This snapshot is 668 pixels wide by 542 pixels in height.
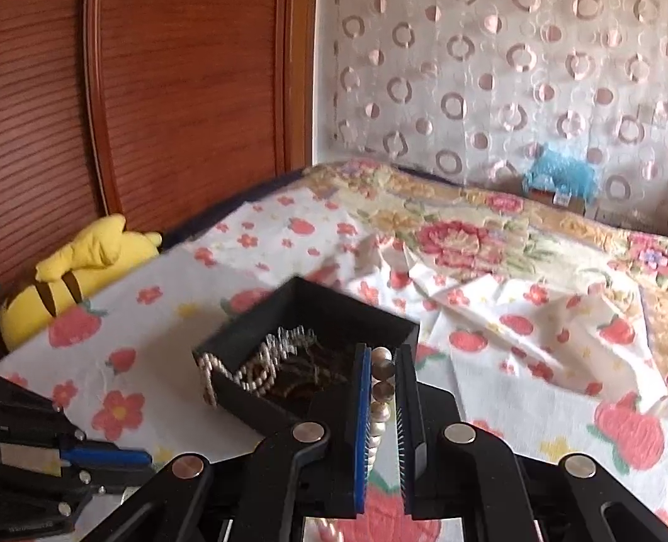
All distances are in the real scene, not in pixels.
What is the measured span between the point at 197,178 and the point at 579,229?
121.7 cm

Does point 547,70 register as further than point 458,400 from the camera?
Yes

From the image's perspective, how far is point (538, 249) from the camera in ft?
3.333

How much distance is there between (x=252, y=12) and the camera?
1.012m

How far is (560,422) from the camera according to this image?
260mm

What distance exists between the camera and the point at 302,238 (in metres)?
1.020

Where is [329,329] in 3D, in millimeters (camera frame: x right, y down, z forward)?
(-4, 52, 345)

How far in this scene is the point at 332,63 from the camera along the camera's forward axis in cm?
206.1

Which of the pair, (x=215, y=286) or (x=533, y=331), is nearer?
(x=215, y=286)

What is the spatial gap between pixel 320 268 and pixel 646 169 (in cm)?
168.0

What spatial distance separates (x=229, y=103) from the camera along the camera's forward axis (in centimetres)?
110.2

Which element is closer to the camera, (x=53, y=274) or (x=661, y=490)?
(x=661, y=490)

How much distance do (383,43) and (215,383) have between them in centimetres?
209.8

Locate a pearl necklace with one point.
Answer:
[379, 407]

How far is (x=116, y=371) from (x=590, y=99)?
2041 mm

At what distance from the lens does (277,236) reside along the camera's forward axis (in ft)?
3.252

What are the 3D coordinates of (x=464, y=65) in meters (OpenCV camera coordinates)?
(0.637, -1.054, 1.693)

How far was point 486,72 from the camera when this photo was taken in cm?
165.4
